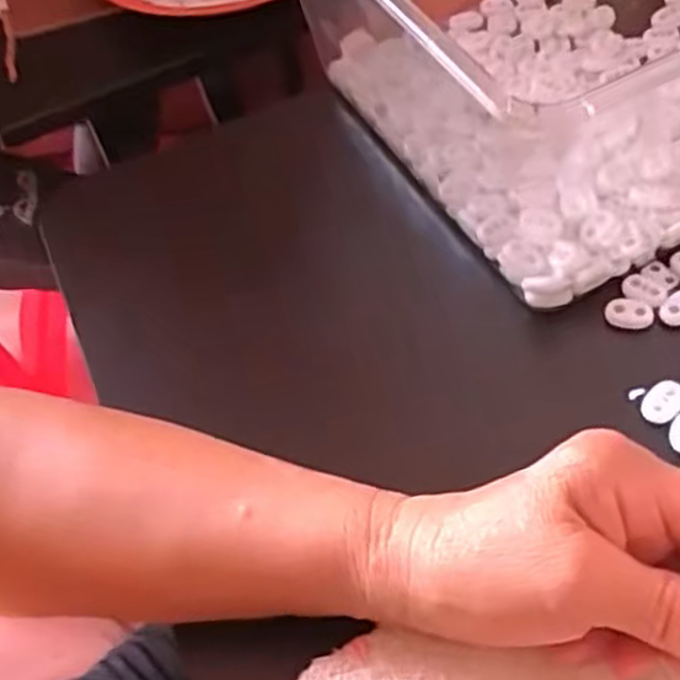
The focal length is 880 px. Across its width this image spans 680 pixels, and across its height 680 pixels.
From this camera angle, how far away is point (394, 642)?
1.065 ft

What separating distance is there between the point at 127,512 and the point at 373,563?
3.86 inches

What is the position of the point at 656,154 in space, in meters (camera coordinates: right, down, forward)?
(0.167, -0.098, 0.456)

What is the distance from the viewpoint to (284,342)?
0.65 meters

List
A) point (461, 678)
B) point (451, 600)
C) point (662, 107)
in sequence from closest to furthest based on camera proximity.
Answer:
point (451, 600) < point (461, 678) < point (662, 107)

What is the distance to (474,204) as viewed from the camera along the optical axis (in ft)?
1.50

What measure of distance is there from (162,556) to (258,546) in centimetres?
3.7

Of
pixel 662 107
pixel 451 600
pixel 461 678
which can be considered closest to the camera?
pixel 451 600

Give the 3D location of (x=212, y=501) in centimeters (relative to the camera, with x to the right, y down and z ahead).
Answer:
(-4.7, 6.0, 32.9)

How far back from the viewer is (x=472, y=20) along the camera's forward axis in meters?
0.59

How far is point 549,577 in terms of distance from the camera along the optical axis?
0.26 meters

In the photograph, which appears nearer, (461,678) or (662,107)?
(461,678)

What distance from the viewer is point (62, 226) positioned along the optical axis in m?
0.61

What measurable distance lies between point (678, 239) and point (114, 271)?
376 mm

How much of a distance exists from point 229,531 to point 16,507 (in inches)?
3.47

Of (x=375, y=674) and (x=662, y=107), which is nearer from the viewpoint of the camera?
(x=375, y=674)

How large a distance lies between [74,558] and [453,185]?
269mm

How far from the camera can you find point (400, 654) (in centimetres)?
32.0

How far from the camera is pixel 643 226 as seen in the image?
17.30 inches

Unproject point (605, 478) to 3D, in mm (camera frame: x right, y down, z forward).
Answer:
(84, 44, 271)

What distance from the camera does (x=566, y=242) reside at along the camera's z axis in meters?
0.43

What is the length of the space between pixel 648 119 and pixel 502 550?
0.990 ft
